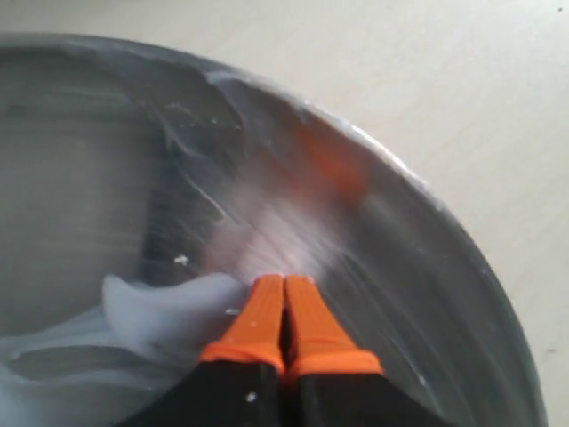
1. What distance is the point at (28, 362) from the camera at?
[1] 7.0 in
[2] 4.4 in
2
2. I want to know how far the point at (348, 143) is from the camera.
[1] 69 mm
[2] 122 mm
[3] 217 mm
2
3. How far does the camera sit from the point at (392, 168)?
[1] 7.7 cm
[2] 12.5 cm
2
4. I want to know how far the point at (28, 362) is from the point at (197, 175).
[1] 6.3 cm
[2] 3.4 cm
1
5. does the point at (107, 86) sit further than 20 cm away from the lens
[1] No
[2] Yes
1
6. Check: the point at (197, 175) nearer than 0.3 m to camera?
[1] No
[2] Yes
2
